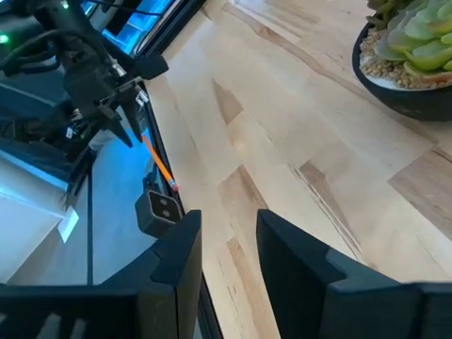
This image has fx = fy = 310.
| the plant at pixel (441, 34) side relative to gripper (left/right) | right |
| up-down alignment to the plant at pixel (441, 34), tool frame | 7 cm up |
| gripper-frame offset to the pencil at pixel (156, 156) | 8 cm left, 9 cm down, 35 cm forward |
